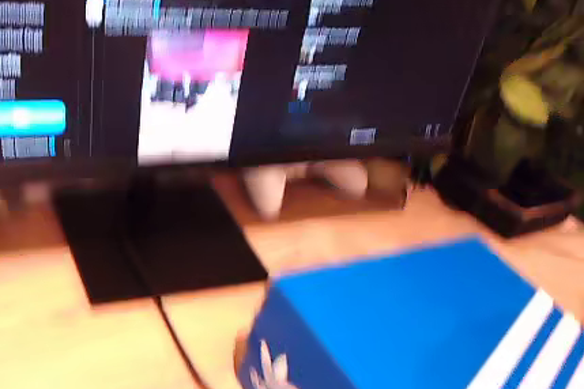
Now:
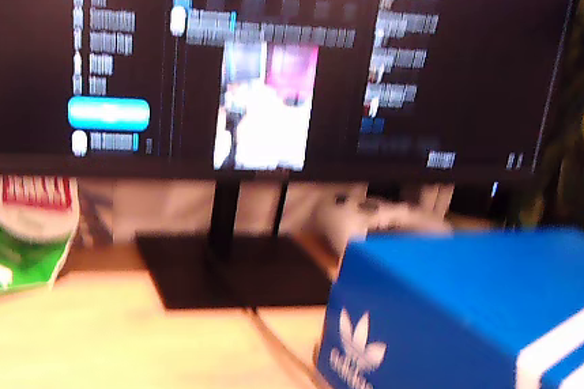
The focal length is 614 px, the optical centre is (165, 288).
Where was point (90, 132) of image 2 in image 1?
[1, 139]
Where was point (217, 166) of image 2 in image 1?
[141, 162]
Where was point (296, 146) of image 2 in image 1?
[222, 135]
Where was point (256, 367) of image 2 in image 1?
[185, 377]
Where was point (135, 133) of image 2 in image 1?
[51, 137]
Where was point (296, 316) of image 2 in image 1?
[223, 299]
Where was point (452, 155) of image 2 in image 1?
[373, 131]
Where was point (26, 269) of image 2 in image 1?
out of view
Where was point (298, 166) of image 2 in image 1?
[223, 155]
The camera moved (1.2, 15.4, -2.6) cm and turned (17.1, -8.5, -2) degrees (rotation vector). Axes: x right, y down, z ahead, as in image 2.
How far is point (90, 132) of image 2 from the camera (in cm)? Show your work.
Same point in image 1: (1, 139)
Lens distortion: small
Without the rotation = (1, 139) rotated by (-17.1, 8.5, 2) degrees = (101, 323)
Parallax in y = 323 - 132 = 191 px
Pixels from centre = 323 - 288 = 35 px
Depth = (focal length · move down - pixels from centre · move ahead) / parallax = (614 · 15.4 - 35 · (-2.6)) / 191 = (9455.6 - (-91)) / 191 = 9546.6 / 191 = 50.0 cm
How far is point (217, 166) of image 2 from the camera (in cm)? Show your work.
Same point in image 1: (141, 162)
Lens distortion: small
Without the rotation = (141, 162) rotated by (-17.1, 8.5, 2) degrees = (234, 348)
Parallax in y = 348 - 166 = 182 px
Pixels from centre = 348 - 288 = 60 px
Depth = (focal length · move down - pixels from centre · move ahead) / parallax = (614 · 15.4 - 60 · (-2.6)) / 182 = (9455.6 - (-156)) / 182 = 9611.6 / 182 = 52.8 cm
